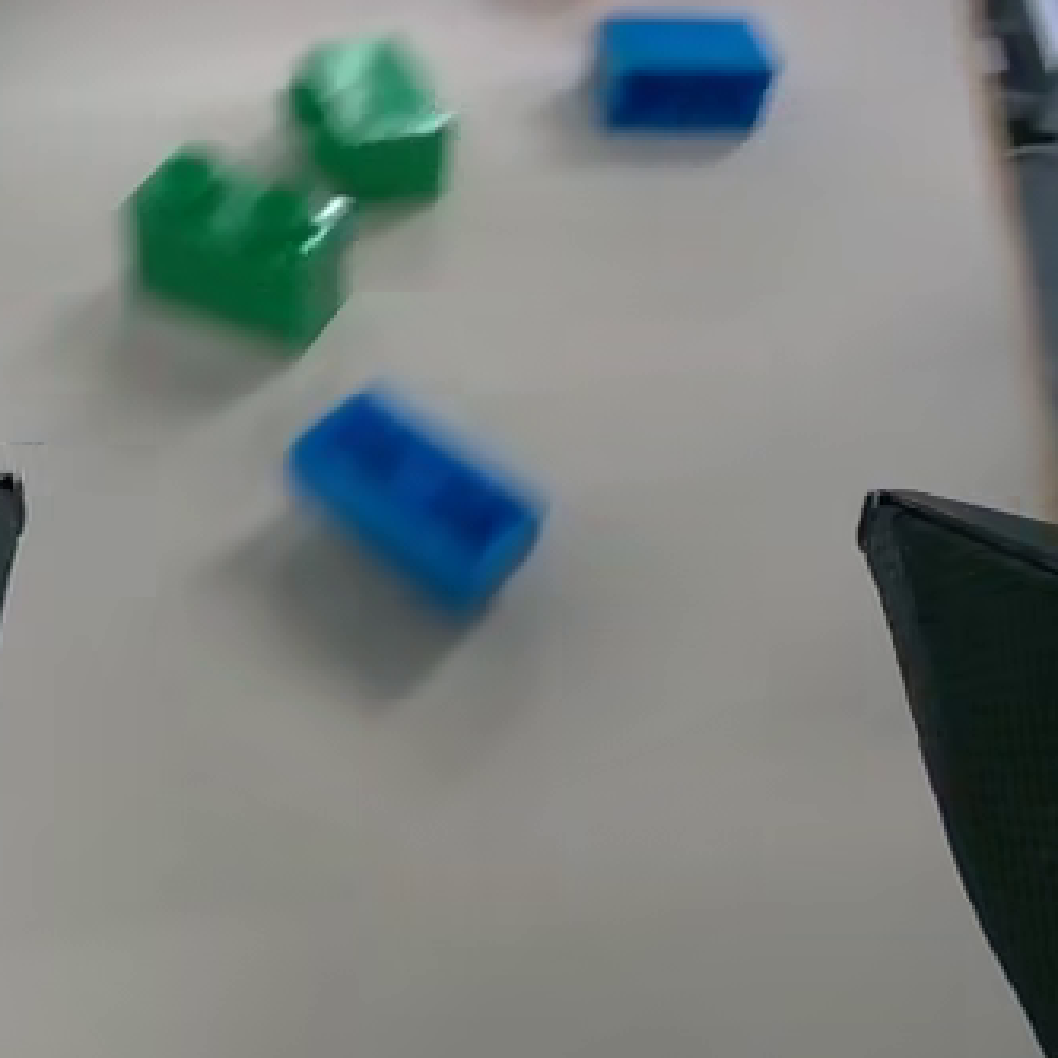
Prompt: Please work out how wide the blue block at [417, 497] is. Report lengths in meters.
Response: Approximately 0.020 m.

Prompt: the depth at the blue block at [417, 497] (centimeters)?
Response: Approximately 17.2 cm.

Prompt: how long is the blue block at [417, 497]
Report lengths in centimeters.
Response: Approximately 3.5 cm.

